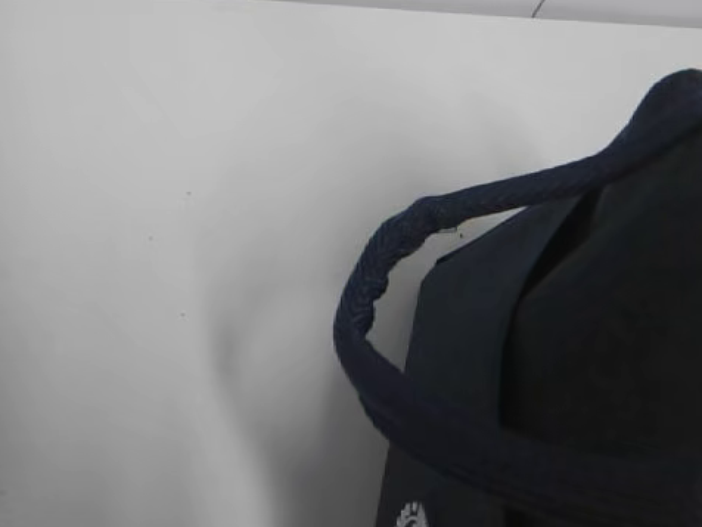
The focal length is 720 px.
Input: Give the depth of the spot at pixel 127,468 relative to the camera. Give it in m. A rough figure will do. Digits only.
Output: 0.29
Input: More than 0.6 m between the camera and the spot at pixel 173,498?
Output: No.
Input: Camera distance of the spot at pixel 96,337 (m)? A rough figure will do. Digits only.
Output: 0.31
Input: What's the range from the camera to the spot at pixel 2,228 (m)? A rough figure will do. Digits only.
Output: 0.31
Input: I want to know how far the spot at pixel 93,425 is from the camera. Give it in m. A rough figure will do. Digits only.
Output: 0.30
